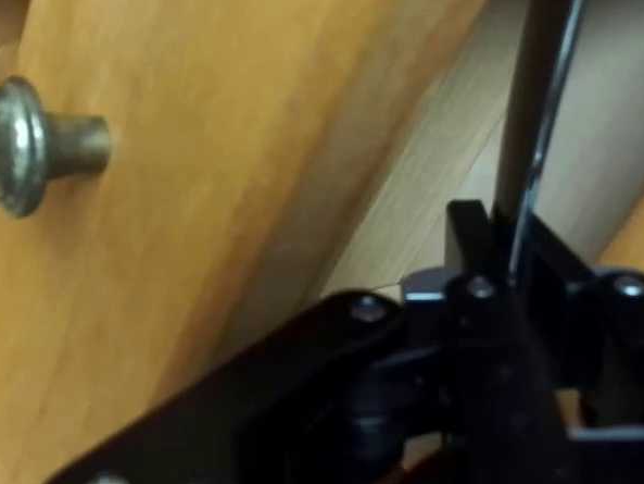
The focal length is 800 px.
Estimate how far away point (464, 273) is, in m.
0.131
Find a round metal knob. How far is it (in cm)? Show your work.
Position in the image: (35, 145)
Edge pixels: (1, 83), (57, 177)
Apparent span = sqrt((57 - 1)^2 + (177 - 83)^2) = 109 px
Physical span: about 1.6 cm
Depth = focal length * physical span / apparent span = 800 * 1.6 / 109 = 11.7 cm
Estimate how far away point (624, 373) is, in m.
0.105
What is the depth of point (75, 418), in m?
0.147
